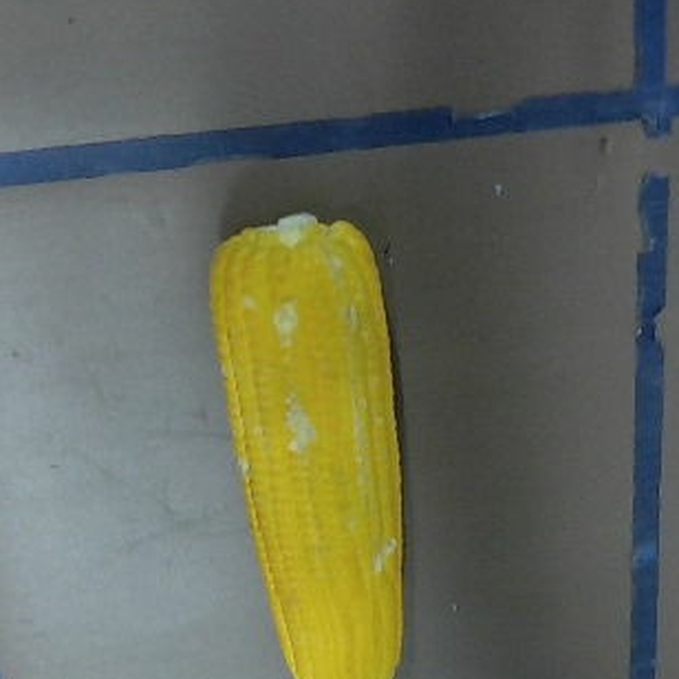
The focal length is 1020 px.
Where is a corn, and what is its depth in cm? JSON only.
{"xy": [296, 294], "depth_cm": 27.9}
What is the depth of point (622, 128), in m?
0.315
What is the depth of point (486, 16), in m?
0.301
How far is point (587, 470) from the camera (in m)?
0.355
